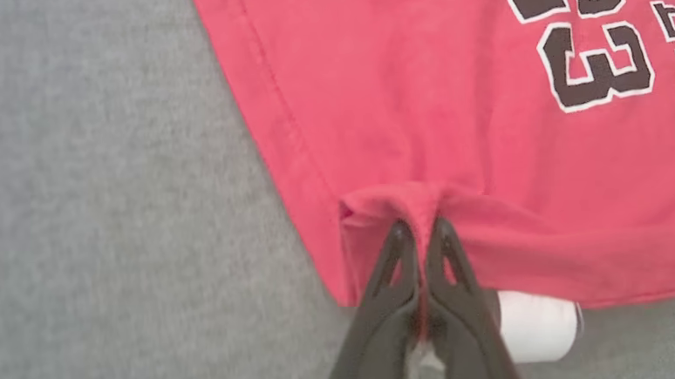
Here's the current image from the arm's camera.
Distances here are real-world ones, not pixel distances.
[request] How far from point (524, 30) is point (382, 68)?
[reply] 0.08 m
[request] Depth to point (15, 111), please.
[reply] 0.15 m
[request] Point (291, 368) is how far from point (15, 111)?
[reply] 0.12 m
[request] the depth at point (645, 286)?
[reply] 0.13 m
[request] From point (532, 22), how far is point (61, 148)?
[reply] 0.20 m
[request] If I'm looking through this camera, how far away is point (61, 148)?
[reply] 0.15 m
[request] what is distance of point (524, 30) to the camera
[reply] 0.19 m
[request] How far off is point (291, 368) from whoever took this picture?
[reply] 0.14 m
